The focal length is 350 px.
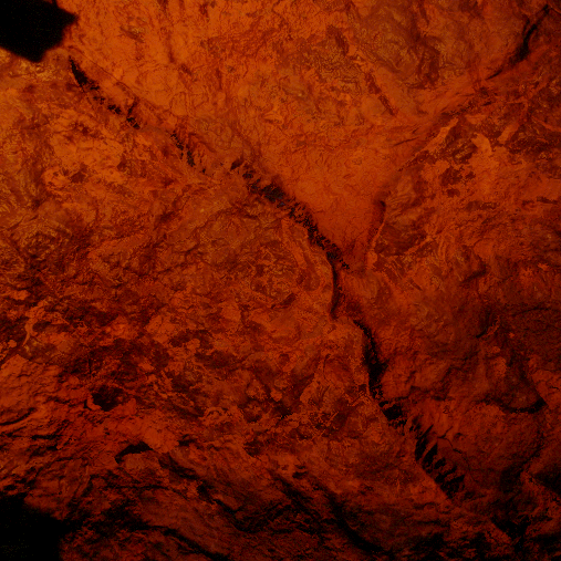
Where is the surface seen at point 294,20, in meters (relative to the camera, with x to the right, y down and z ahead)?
(0.06, -1.11, 1.58)

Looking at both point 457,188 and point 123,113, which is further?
point 123,113

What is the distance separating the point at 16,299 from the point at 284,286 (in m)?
0.91

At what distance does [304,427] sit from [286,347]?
0.88 feet

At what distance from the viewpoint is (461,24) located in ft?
4.73

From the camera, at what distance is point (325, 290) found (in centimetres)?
123

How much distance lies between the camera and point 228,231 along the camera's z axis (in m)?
1.38

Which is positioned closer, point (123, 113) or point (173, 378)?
point (173, 378)

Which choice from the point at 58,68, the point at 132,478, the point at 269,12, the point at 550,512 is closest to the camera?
the point at 550,512

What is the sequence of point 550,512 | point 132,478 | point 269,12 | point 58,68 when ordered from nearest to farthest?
point 550,512 < point 132,478 < point 58,68 < point 269,12

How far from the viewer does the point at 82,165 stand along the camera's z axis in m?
1.35

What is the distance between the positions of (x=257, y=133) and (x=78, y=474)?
1.48 m

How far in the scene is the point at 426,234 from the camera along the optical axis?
4.05ft

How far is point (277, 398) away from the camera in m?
1.18

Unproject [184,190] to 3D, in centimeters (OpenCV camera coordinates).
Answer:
(-38, -35, 143)

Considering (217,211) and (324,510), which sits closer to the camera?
(324,510)

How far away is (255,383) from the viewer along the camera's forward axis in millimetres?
1206

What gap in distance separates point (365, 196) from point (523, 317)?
69 cm

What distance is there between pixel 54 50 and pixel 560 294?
205 centimetres

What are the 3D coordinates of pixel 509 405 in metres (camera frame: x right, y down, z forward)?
(0.74, 0.40, 1.09)

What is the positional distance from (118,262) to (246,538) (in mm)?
1108

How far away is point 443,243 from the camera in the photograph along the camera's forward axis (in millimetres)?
1216

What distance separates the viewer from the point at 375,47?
5.01 feet
